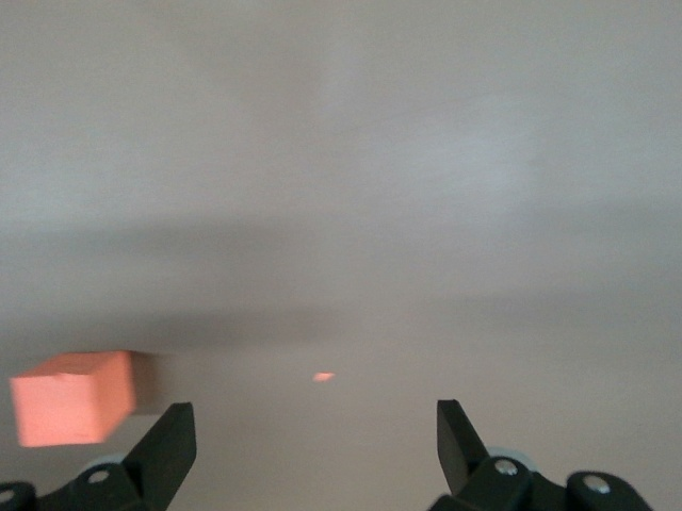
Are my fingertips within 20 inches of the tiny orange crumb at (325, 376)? yes
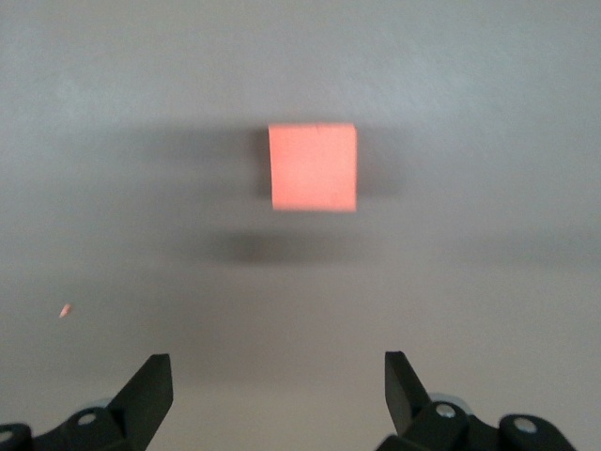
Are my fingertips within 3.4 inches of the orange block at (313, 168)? no
